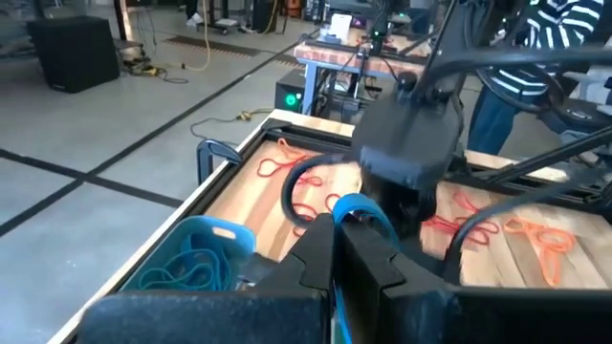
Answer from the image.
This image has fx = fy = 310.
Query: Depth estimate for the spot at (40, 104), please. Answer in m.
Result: The depth of the spot at (40, 104) is 2.539 metres.
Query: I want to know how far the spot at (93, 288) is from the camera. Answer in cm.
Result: The depth of the spot at (93, 288) is 127.8 centimetres.
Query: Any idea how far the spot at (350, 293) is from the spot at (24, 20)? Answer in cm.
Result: The real-world distance between the spot at (350, 293) and the spot at (24, 20) is approximately 372.9 centimetres.
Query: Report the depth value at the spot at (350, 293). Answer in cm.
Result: The range from the camera to the spot at (350, 293) is 8.2 centimetres.
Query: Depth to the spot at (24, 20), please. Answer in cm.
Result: The estimated depth of the spot at (24, 20) from the camera is 259.9 centimetres.
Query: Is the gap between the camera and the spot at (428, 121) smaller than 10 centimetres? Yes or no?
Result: no
